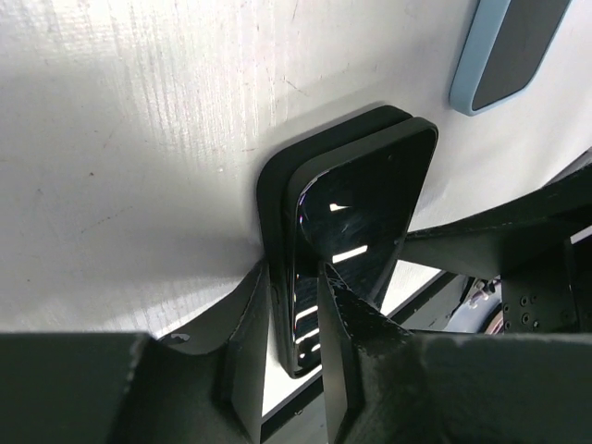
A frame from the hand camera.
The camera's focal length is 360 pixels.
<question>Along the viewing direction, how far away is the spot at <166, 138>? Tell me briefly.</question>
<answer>I'd estimate 92 millimetres.</answer>
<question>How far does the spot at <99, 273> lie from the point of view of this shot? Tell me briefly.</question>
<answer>About 100 millimetres from the camera.</answer>
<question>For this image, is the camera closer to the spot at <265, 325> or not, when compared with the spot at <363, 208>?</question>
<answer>yep</answer>
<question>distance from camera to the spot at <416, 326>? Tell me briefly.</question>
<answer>Around 382 millimetres.</answer>
